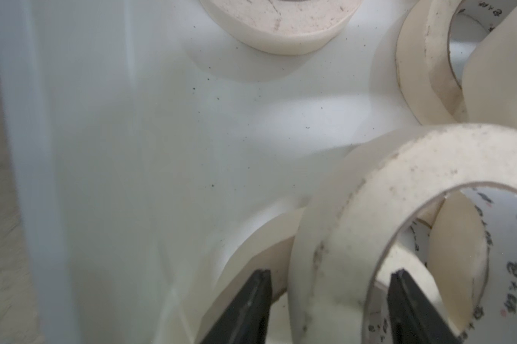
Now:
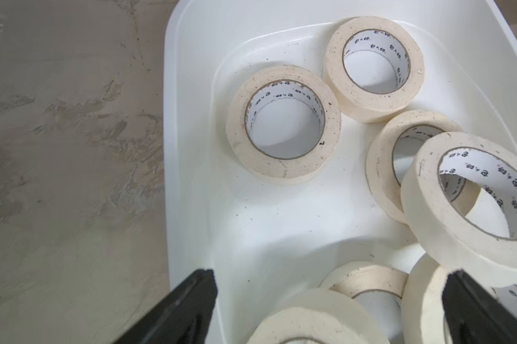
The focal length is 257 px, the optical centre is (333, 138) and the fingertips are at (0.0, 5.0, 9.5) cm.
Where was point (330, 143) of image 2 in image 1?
out of view
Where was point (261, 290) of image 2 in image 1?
[230, 201]
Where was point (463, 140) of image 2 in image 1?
out of view
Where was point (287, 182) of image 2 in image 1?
[279, 46]
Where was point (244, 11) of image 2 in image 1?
out of view
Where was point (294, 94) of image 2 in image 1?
out of view
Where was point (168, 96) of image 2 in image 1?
out of view
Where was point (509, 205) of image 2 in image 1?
out of view
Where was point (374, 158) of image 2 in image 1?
[420, 28]
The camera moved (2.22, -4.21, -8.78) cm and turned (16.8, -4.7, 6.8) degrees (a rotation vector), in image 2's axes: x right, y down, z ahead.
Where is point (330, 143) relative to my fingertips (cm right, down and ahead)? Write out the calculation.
In image 1: out of view, so can't triangulate
Estimated depth ≈ 24.9 cm
Right of the camera = (x - centre x) · depth / focal length = (330 - 333) · 24.9 / 257 = -0.3 cm
Down from the camera = (y - centre y) · depth / focal length = (143 - 138) · 24.9 / 257 = 0.5 cm
From the fingertips = (right, down, depth) - fingertips = (-0.3, 0.5, 24.9) - (0.0, 5.0, 9.5) = (-0.3, -4.5, 15.4) cm
Between the fingers? no
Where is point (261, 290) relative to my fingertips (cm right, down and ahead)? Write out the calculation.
In image 1: (230, 201)
Lens distortion: small
Corrected for the turn = (230, 201) rotated by (-16.8, 4.7, -6.8) degrees = (256, 299)
Shift in y = 299 - 290 = 9 px, too small to triangulate
Estimated depth ≈ 23.6 cm
Right of the camera ≈ -6.6 cm
Down from the camera ≈ 13.1 cm
From the fingertips = (right, down, depth) - fingertips = (-6.6, 13.1, 23.6) - (0.0, 5.0, 9.5) = (-6.6, 8.1, 14.1) cm
Between the fingers? no
